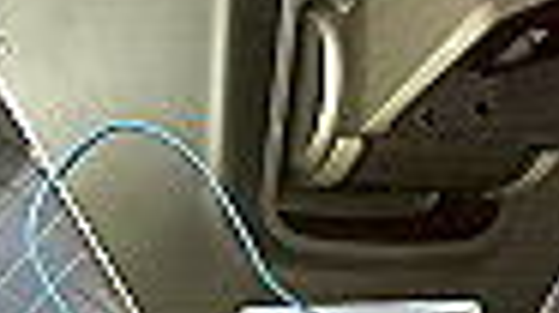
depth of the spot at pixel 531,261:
479 mm
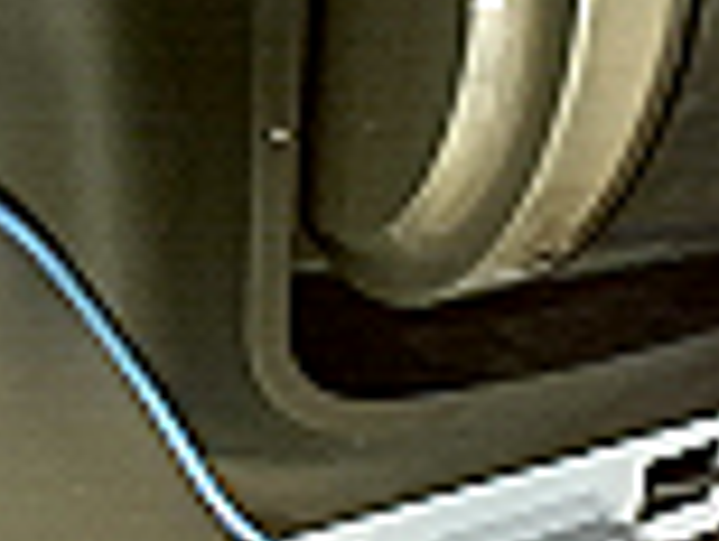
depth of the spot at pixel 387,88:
154 mm
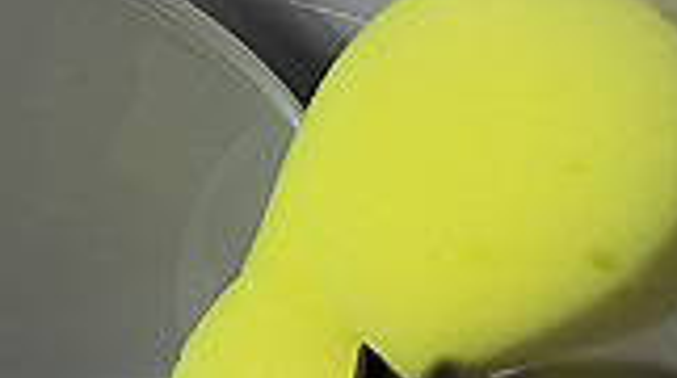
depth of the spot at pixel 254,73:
321 mm
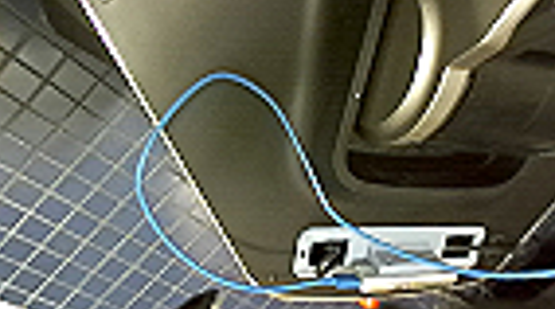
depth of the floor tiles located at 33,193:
552 mm
